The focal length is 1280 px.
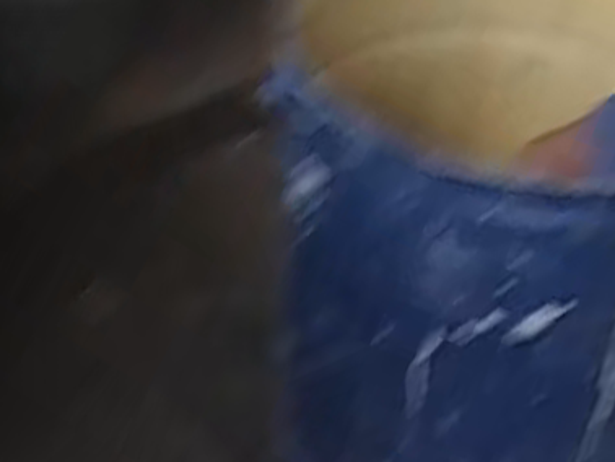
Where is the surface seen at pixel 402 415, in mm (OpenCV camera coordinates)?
(56, 109, 748)

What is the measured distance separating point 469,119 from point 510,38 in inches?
3.06

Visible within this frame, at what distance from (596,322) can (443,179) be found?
133 millimetres

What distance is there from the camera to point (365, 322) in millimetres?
702

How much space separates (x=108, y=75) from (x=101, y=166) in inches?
4.05

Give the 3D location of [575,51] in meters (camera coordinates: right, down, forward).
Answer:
(0.182, -0.122, 0.867)

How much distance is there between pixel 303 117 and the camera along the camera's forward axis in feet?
2.270

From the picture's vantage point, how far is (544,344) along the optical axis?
0.678 m

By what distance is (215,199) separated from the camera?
4.041ft

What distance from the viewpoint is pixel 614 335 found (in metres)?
0.684

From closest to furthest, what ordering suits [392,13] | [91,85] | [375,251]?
[375,251] < [392,13] < [91,85]

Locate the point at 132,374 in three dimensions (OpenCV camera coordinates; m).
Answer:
(-0.129, 0.106, 0.938)

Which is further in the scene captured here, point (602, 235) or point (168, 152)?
point (168, 152)

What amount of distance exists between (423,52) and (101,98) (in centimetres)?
38.1

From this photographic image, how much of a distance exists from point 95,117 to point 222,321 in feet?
0.913

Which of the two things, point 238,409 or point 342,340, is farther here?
point 238,409

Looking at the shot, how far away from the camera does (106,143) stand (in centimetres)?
119.5

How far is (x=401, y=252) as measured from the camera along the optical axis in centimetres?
65.2

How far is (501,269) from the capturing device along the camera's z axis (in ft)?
2.091

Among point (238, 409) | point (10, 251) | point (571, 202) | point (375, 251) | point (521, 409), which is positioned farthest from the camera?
point (10, 251)

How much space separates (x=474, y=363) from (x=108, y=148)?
0.589 metres

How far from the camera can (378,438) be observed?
76.7 cm

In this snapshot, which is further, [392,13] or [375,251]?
[392,13]
